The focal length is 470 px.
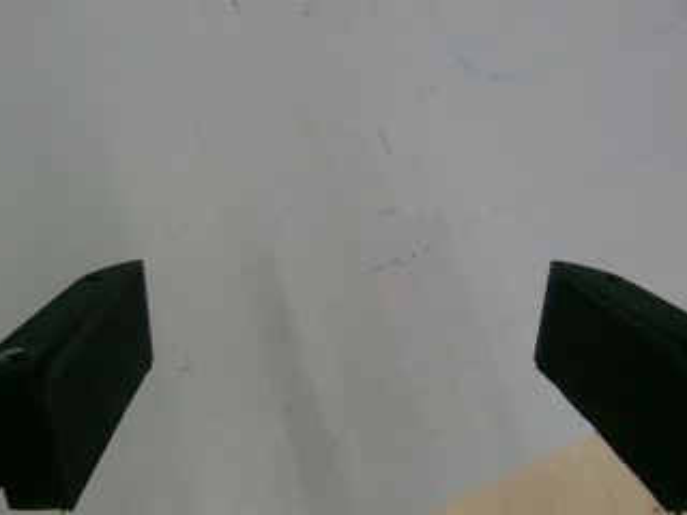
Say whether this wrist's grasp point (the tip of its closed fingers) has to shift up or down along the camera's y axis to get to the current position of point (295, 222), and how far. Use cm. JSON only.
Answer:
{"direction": "up", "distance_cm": 2.5}

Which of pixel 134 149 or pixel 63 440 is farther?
pixel 134 149

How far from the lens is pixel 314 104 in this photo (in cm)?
25.6

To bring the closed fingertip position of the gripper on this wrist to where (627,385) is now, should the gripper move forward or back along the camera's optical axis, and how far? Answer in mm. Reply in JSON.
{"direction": "back", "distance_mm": 35}

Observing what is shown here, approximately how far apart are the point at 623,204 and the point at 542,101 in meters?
0.075

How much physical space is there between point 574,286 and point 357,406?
6.14 inches

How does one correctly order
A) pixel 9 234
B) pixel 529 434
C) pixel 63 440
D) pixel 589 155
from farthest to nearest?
pixel 589 155, pixel 529 434, pixel 9 234, pixel 63 440

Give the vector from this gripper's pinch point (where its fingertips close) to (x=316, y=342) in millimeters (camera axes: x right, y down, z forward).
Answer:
(-12, 35, 116)

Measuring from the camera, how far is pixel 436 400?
23.4 centimetres

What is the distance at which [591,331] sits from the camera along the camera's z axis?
8.6 cm

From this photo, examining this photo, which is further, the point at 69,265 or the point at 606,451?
the point at 606,451

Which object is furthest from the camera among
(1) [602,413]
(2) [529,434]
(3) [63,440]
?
(2) [529,434]

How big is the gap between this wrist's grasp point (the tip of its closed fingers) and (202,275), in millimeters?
131

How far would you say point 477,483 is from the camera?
22.9cm

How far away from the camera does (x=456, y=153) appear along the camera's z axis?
26.6 cm

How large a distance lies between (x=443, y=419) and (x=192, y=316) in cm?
13.2

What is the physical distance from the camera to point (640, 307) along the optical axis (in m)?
0.079

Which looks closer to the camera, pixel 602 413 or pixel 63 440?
pixel 63 440

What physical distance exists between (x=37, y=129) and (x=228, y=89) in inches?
3.96

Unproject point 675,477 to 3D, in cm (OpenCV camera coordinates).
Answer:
(4.7, 3.1, 7.1)

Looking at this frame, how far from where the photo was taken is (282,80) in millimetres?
256

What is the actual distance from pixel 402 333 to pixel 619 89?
20.4 centimetres

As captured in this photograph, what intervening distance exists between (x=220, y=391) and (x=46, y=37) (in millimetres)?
209

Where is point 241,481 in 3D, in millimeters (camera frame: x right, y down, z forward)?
(-47, 102, 209)

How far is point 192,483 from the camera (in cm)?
20.4

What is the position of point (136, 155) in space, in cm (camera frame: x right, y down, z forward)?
(-10.7, -5.3, 23.1)

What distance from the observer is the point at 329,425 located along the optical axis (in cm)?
22.2
